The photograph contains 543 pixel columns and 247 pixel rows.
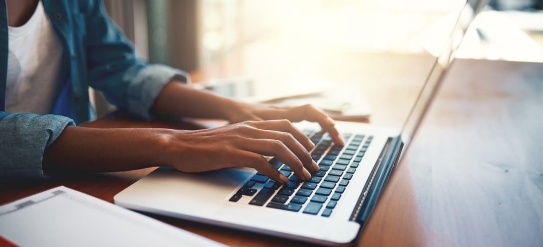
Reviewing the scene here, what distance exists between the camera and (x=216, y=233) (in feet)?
1.60

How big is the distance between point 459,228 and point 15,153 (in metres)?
0.58

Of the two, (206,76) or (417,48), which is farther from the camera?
(417,48)

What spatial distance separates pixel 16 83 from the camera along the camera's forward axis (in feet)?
2.97

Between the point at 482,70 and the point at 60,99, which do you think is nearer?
the point at 60,99

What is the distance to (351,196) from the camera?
1.79 ft

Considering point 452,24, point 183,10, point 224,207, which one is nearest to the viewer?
point 224,207

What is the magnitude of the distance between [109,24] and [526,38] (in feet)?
7.13

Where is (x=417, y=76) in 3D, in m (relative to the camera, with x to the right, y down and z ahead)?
(0.46, -0.15, 1.37)

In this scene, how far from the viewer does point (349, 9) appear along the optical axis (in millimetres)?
3635

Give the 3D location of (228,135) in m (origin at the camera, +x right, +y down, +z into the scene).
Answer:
(-0.06, 0.02, 0.64)

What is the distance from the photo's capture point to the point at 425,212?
555 millimetres

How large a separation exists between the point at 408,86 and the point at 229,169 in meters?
0.78

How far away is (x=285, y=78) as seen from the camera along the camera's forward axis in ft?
4.22

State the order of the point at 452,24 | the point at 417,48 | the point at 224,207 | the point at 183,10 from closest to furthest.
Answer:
the point at 224,207, the point at 452,24, the point at 417,48, the point at 183,10

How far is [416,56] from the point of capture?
5.37ft

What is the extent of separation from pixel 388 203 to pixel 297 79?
720 millimetres

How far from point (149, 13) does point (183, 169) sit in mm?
2227

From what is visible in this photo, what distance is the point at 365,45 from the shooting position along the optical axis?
2949mm

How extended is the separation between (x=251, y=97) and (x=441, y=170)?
52 centimetres

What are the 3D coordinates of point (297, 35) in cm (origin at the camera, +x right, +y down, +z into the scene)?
(16, -53, 265)

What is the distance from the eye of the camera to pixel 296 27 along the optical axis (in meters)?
3.57

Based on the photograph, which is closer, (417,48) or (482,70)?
(482,70)
